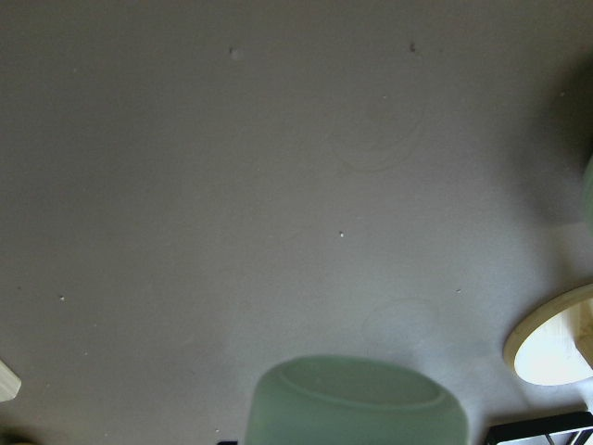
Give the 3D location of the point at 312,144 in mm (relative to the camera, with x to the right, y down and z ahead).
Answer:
(9, -46, 254)

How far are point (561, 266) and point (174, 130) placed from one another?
0.320m

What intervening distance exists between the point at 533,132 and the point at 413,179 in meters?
0.078

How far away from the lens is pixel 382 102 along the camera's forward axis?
0.243m

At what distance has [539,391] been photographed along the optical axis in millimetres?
483

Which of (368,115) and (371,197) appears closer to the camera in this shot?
(368,115)

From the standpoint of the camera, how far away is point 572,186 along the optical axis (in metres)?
0.300

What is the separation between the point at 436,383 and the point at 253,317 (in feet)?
0.735

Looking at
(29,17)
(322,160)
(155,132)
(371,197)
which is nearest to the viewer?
(29,17)

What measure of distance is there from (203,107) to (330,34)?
0.076m

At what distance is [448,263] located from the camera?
0.333 meters

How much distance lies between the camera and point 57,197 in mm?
255

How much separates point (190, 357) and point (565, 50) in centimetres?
34.5

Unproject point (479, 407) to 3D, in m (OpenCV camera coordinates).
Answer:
(0.208, 0.213, 0.489)

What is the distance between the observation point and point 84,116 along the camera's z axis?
0.746 feet

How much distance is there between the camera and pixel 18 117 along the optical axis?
22.3cm

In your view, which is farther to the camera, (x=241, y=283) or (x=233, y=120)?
(x=241, y=283)

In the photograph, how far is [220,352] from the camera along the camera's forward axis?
36.7 cm

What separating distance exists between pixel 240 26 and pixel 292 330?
0.241 metres

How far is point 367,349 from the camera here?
39.1 cm

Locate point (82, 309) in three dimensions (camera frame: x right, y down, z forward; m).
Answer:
(-0.159, 0.065, 0.315)

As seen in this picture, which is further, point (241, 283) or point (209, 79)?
point (241, 283)

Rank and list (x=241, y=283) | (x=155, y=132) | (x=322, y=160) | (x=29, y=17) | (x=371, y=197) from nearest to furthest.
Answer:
1. (x=29, y=17)
2. (x=155, y=132)
3. (x=322, y=160)
4. (x=371, y=197)
5. (x=241, y=283)
